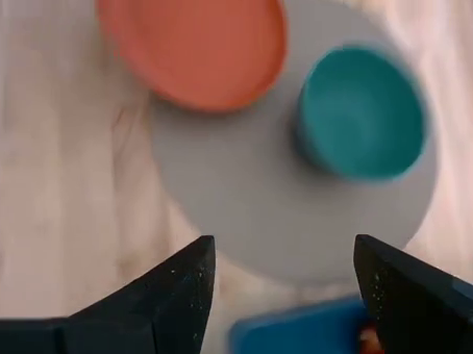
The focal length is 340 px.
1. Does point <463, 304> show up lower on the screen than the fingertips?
Yes.
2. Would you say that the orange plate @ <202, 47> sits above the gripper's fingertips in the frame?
Yes.
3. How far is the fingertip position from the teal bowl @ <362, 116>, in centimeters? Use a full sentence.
The gap from the gripper tips to the teal bowl @ <362, 116> is around 34 cm.
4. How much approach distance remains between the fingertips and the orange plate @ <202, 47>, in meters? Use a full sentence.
In the pointing direction, the distance still to close between the jaws and the orange plate @ <202, 47> is 0.29 m.
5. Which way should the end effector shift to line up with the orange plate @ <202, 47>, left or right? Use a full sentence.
Relative to the gripper, the orange plate @ <202, 47> is on the left.
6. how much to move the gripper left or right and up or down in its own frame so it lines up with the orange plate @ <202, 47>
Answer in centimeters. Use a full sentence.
Move the gripper 7 cm to the left and 7 cm up.
